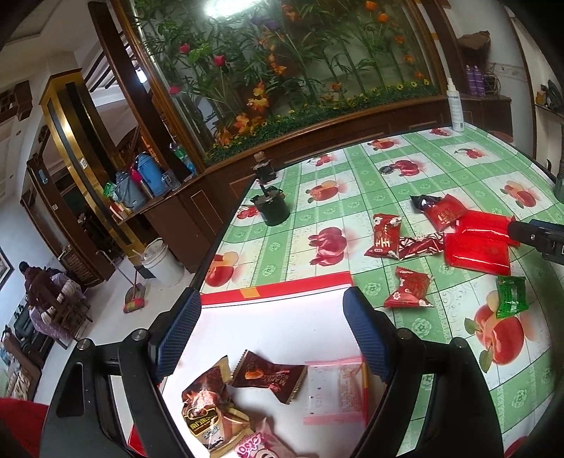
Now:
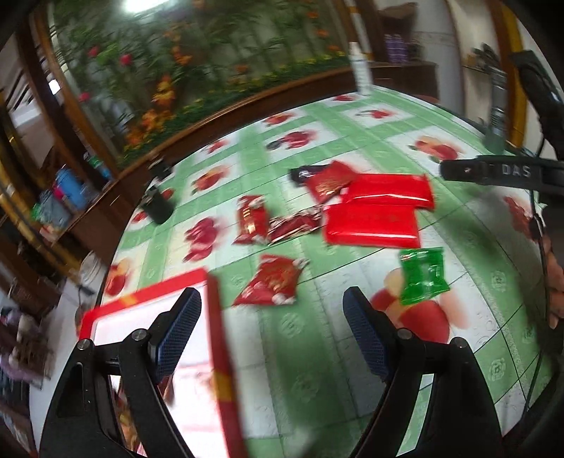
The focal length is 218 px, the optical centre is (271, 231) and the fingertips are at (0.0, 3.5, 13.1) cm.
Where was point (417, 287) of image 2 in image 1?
[507, 305]
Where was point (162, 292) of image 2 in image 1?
[293, 290]
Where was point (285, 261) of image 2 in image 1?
[421, 275]
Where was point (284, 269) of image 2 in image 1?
[422, 280]
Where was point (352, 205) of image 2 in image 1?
[466, 235]
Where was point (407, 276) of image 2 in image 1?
[501, 297]
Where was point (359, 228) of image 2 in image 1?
[471, 255]
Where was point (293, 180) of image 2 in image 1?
[414, 206]
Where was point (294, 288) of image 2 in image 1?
[425, 297]
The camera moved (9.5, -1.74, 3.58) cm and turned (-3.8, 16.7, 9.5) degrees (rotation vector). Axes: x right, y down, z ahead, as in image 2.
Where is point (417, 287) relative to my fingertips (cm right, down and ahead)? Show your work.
Match in image 1: (507, 305)
Lens distortion: too large to triangulate
Depth: about 14.3 cm
Right of the camera: about 11.8 cm
Down from the camera: about 4.6 cm
Offset = (right, down, depth) - fingertips = (11.8, 4.6, 14.3) - (0.0, 3.5, 13.1) = (11.8, 1.1, 1.2) cm
If I closed now, would that point be between the fingertips? no
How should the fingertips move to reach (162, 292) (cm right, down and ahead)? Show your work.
Match in image 1: (293, 290)
Lens distortion: too large to triangulate
Depth: about 23.6 cm
Right of the camera: about -13.4 cm
Down from the camera: about 7.5 cm
Offset = (right, down, depth) - fingertips = (-13.4, 7.5, 23.6) - (0.0, 3.5, 13.1) = (-13.4, 4.0, 10.5) cm
If I closed now, would that point be between the fingertips? no
